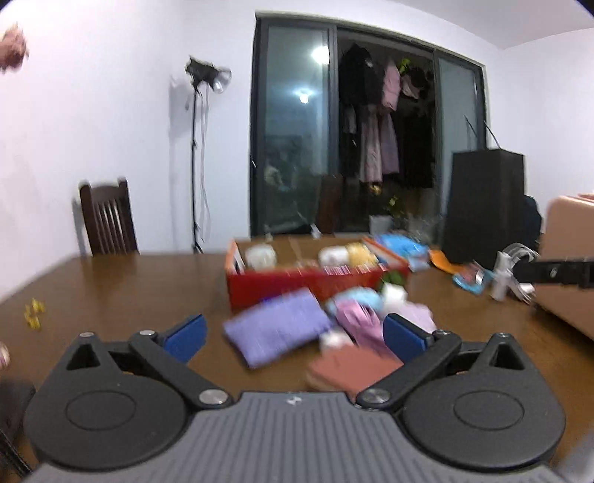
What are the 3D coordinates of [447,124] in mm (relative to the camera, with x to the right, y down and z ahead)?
(1375, -1127, 2060)

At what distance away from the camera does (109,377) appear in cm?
5.7

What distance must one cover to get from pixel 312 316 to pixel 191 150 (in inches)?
62.93

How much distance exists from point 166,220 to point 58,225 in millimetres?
1181

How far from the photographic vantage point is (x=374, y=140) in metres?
2.969

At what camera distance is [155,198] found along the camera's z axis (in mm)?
1536

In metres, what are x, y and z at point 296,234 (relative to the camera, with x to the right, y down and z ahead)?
(0.005, -0.091, 1.826)

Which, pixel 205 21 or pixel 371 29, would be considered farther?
pixel 371 29

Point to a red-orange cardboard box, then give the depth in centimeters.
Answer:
(316,284), 43.8 centimeters

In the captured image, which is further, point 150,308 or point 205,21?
point 205,21

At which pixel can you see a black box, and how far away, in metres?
(483,201), 0.571 metres

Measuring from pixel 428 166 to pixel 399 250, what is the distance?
3.048 m

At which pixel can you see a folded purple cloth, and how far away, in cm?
[278,331], 33.4 cm

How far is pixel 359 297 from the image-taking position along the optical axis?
40.6 centimetres

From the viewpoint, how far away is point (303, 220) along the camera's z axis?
7.342 feet

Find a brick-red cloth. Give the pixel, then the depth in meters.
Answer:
(349, 368), 0.261 meters

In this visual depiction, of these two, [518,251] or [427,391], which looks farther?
[518,251]

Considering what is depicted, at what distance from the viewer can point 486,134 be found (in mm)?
2093

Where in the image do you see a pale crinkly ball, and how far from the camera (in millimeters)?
(261, 256), 579 millimeters

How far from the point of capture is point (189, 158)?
178.4cm

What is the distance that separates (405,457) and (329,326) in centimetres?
32.5

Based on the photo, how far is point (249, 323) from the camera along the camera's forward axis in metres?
0.349
